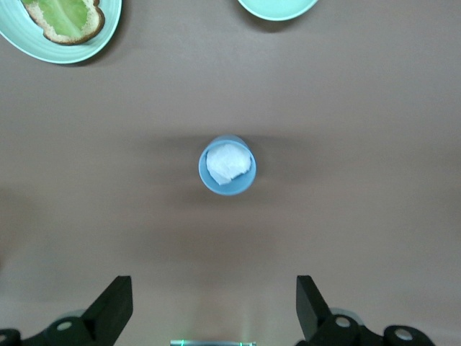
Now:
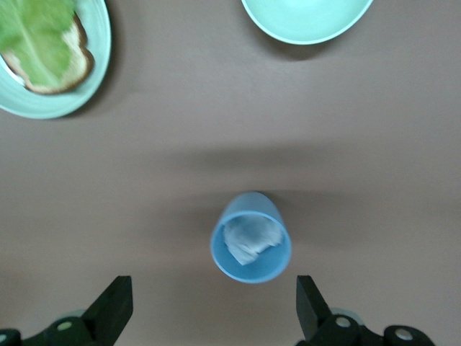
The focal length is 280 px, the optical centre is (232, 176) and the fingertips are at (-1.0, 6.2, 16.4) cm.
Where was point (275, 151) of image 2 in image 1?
[248, 104]
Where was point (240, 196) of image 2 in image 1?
[220, 137]
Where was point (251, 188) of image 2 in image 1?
[228, 132]
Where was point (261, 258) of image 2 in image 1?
[234, 182]
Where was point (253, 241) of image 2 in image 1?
[229, 170]
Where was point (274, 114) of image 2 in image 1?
[249, 74]
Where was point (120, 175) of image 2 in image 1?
[122, 117]
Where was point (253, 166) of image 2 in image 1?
[231, 114]
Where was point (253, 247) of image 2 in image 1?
[229, 174]
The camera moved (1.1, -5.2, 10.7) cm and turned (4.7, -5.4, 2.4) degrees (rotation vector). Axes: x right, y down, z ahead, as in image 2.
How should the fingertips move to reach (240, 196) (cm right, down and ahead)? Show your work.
Same point in image 1: (220, 137)
Lens distortion: small
Without the rotation = (220, 137) rotated by (-4.7, 5.4, -2.4) degrees = (245, 160)
Disparity in y = 160 - 196 = -36 px
Pixels from centre = 160 - 176 = -16 px
Depth = (focal length * move down - pixels from centre * move ahead) / disparity = (280 * (-5.2) - (-16) * 10.7) / (-36) = (-1456 - (-171.2)) / (-36) = -1284.8 / (-36) = 35.7 cm
Right of the camera = (x - centre x) * depth / focal length = (240 - 232) * 35.7 / 280 = 1.0 cm
Down from the camera = (y - centre y) * depth / focal length = (196 - 176) * 35.7 / 280 = 2.5 cm
From the fingertips = (right, down, depth) - fingertips = (1.0, 2.5, 35.7) - (-1.0, 6.2, 16.4) = (2.0, -3.7, 19.3) cm
Between the fingers? no
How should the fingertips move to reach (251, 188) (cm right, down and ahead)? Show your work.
Same point in image 1: (228, 132)
Lens distortion: small
Without the rotation = (228, 132) rotated by (-4.7, 5.4, -2.4) degrees = (253, 155)
Disparity in y = 155 - 188 = -33 px
Pixels from centre = 155 - 176 = -21 px
Depth = (focal length * move down - pixels from centre * move ahead) / disparity = (280 * (-5.2) - (-21) * 10.7) / (-33) = (-1456 - (-224.7)) / (-33) = -1231.3 / (-33) = 37.3 cm
Right of the camera ≈ 2.4 cm
Down from the camera ≈ 1.7 cm
From the fingertips = (right, down, depth) - fingertips = (2.4, 1.7, 37.3) - (-1.0, 6.2, 16.4) = (3.4, -4.5, 20.9) cm
Between the fingers? no
